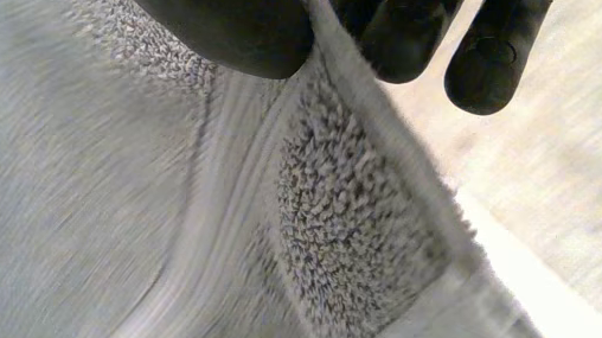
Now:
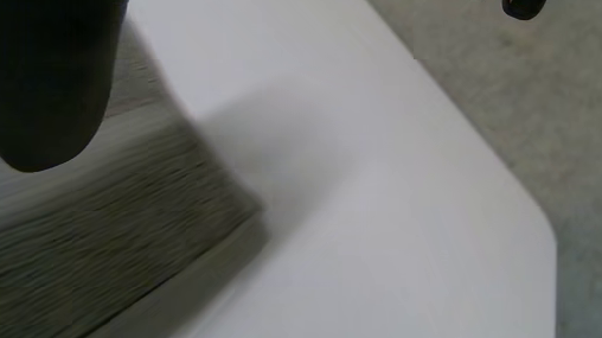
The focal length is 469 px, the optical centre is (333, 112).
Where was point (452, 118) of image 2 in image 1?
[559, 302]
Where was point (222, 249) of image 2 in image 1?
out of view
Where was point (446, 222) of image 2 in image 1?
out of view
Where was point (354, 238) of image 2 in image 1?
out of view
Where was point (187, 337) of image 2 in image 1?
out of view
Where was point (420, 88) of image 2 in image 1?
[521, 275]
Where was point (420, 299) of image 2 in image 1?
out of view
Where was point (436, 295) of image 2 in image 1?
out of view
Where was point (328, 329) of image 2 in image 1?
out of view
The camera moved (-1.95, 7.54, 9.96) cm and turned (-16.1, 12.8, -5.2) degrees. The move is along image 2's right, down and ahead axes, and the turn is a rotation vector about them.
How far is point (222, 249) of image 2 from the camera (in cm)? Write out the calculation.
In image 1: out of view, so can't triangulate
Depth by eye ≈ 27.0 cm
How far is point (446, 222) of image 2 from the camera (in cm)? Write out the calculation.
In image 1: out of view, so can't triangulate
Depth by eye ≈ 45.0 cm
